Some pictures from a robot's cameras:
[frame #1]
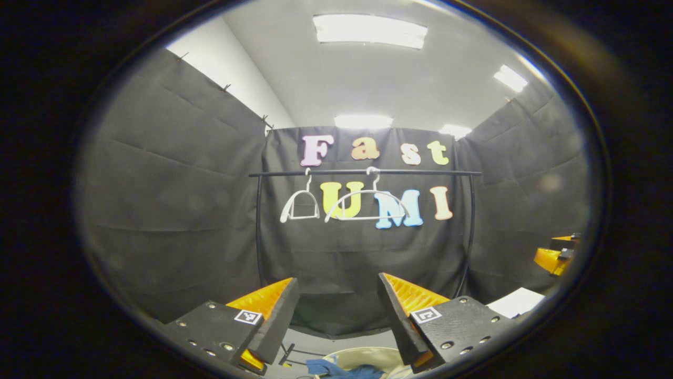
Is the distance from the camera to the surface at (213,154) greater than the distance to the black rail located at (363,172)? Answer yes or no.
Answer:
yes
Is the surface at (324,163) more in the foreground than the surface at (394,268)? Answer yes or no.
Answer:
no
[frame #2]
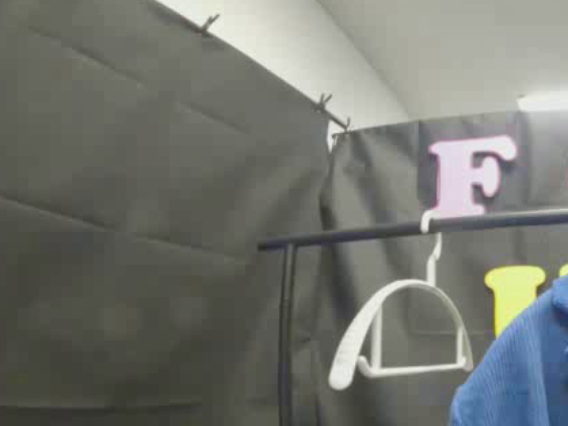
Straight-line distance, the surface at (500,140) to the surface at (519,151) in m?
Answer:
Looks like 0.09m.
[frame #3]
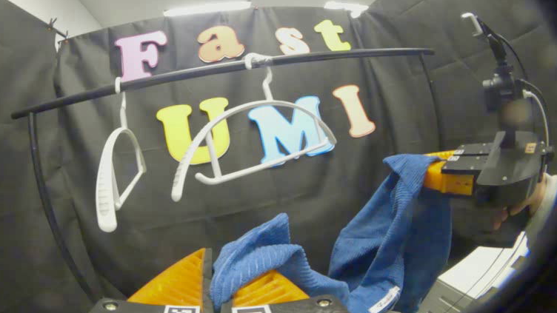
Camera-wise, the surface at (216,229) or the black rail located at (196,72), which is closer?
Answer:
Should be the black rail located at (196,72).
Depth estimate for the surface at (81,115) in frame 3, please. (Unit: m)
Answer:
It's about 0.89m away.
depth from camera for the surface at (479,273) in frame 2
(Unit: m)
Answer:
1.18m.
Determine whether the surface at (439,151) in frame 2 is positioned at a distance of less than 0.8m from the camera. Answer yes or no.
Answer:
no
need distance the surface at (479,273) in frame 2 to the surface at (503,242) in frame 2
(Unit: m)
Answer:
About 0.14m.
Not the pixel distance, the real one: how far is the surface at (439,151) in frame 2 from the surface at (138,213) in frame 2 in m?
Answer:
roughly 1.08m
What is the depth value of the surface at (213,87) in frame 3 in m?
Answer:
1.11m or so.
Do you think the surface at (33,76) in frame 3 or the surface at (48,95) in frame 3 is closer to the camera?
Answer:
The surface at (33,76) in frame 3, I think.
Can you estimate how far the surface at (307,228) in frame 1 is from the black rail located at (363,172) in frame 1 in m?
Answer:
roughly 0.86m
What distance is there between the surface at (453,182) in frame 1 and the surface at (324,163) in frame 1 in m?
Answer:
Close to 1.29m.
